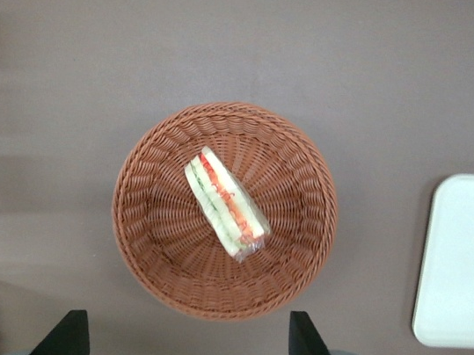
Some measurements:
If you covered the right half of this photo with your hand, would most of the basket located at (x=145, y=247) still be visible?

Yes

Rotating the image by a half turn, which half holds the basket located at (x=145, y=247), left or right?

Right

